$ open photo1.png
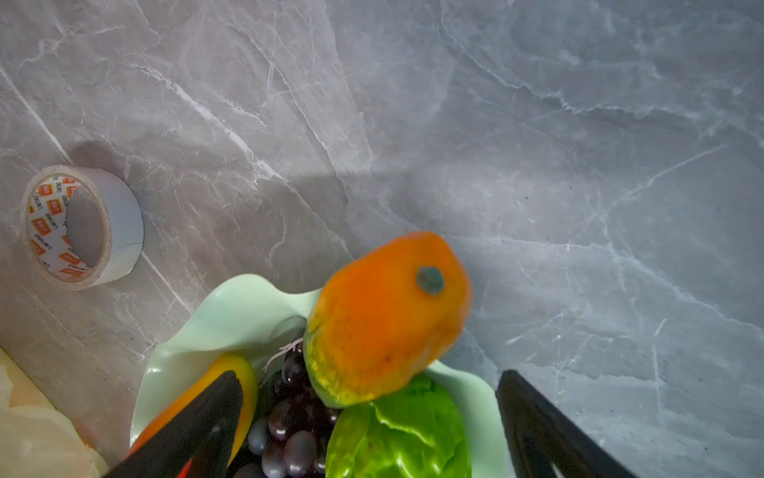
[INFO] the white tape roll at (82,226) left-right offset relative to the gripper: Left 25.6 cm.
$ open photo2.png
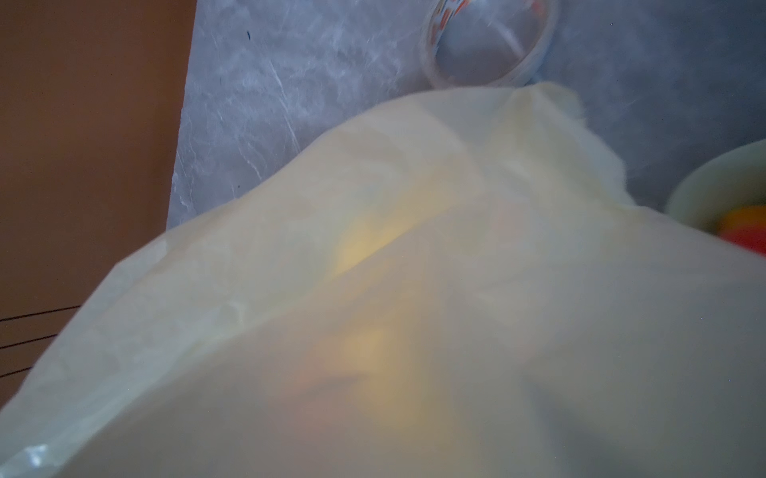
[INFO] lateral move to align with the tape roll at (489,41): Right 9.5 cm.
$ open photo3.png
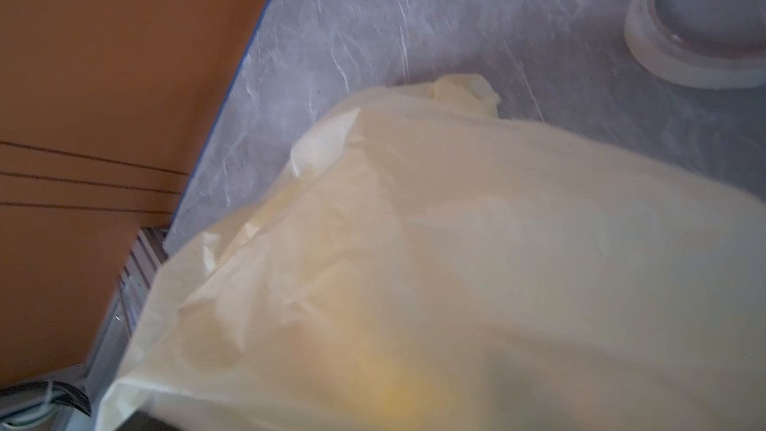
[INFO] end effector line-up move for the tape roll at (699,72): Right 19.5 cm and up 6.6 cm.
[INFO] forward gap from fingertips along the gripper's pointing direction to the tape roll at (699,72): 11.2 cm.
